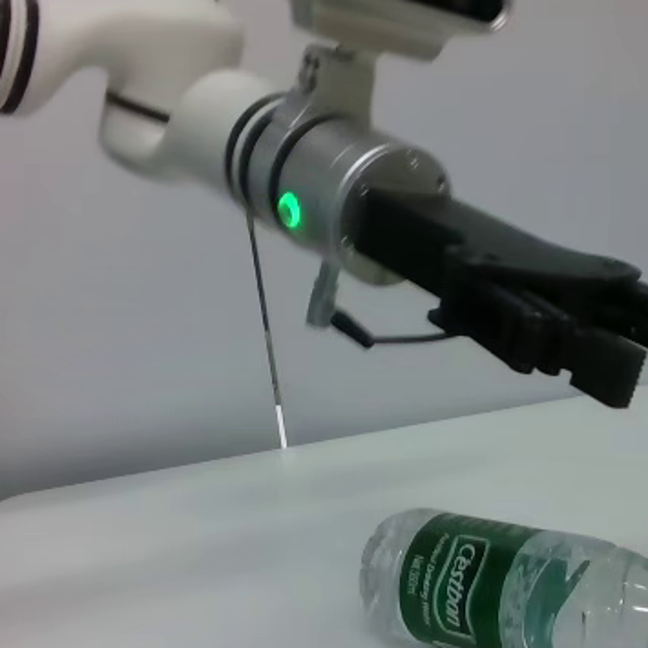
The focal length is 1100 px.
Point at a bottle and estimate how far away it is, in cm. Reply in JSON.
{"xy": [564, 608], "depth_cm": 43.2}
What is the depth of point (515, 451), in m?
0.79
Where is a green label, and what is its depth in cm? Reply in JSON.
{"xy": [459, 559], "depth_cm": 46.3}
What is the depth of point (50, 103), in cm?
76.3
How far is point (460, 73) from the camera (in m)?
0.83
